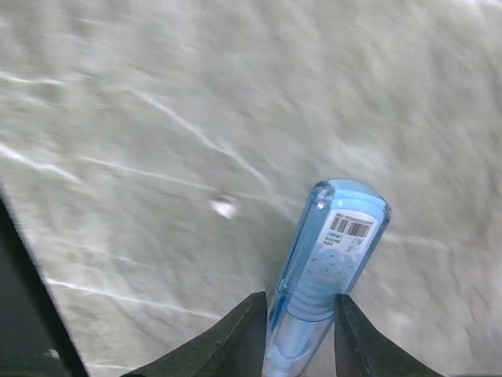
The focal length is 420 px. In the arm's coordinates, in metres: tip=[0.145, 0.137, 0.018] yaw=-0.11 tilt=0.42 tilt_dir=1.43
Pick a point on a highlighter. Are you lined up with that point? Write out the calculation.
Highlighter: pixel (344, 220)
Spot straight below the gripper: (297, 303)
Gap right in the image ≈ 0.015 m
Gap up in the image ≈ 0.034 m
Image right, in the arm's axes = (cos(yaw), sin(yaw)) = (cos(-0.11), sin(-0.11)) = (0.994, -0.110)
Image up, in the arm's axes = (-sin(yaw), cos(yaw)) = (0.110, 0.994)
Move = gap right × image right + gap up × image up = 0.015 × (0.994, -0.110) + 0.034 × (0.110, 0.994) = (0.019, 0.032) m
New position = tip + move = (0.145, 0.137) + (0.019, 0.032) = (0.164, 0.169) m
Length of the move = √(0.019² + 0.032²) = 0.037 m
Lined up (within 0.02 m)? 0.037 ≥ 0.02, so no
